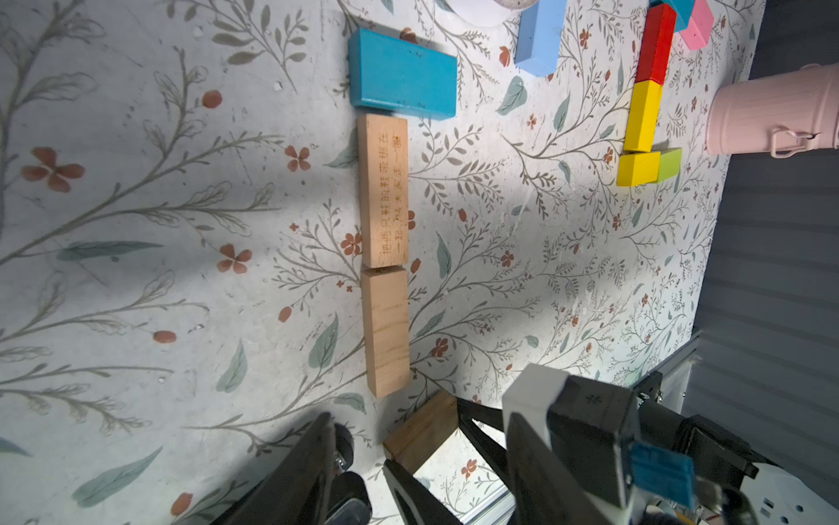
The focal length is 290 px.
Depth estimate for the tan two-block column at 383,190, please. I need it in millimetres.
157
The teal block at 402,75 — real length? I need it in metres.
0.060
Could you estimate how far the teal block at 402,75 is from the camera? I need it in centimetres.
14.8
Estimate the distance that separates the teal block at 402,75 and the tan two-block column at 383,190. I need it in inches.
2.1
